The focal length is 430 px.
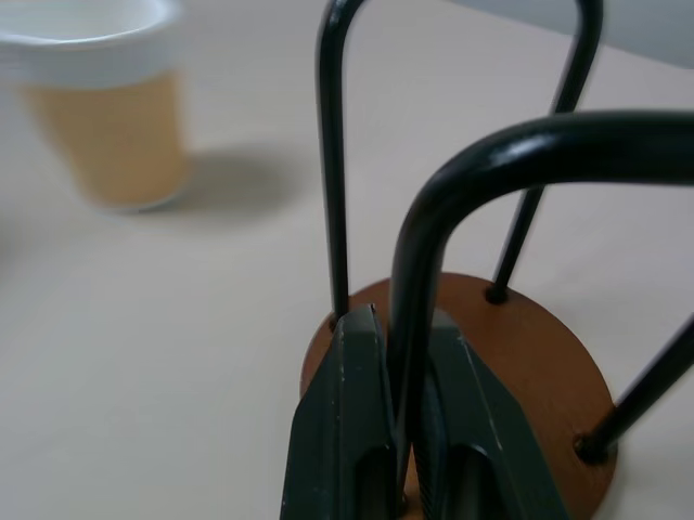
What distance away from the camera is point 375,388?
64 millimetres

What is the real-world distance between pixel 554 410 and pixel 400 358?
90 millimetres

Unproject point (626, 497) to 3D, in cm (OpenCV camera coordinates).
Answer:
(9.0, 7.4, 13.4)

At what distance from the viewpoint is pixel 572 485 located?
121 mm

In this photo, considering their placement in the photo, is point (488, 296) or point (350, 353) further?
point (488, 296)

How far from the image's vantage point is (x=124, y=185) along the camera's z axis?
0.213 metres

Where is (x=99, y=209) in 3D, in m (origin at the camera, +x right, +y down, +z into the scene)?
(-0.127, -0.028, 0.224)

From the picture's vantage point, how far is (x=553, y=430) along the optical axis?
0.419 feet

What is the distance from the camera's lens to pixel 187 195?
0.775ft

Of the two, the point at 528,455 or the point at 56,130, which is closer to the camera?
the point at 528,455

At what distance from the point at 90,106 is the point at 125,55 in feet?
0.087

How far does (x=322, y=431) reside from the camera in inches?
2.40

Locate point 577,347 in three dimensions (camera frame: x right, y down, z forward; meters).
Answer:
(0.081, 0.029, 0.146)

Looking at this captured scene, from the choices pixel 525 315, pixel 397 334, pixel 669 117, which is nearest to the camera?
pixel 669 117

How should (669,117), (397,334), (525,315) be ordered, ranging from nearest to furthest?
(669,117) < (397,334) < (525,315)

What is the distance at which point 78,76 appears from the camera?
17.6cm

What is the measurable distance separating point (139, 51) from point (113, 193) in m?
0.070

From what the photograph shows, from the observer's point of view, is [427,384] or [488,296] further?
[488,296]

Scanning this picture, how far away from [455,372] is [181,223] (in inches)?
7.33

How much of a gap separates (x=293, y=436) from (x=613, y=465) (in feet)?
0.386

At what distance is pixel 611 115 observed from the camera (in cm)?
4.4

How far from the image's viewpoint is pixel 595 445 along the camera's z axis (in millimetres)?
122

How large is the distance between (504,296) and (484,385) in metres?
0.098
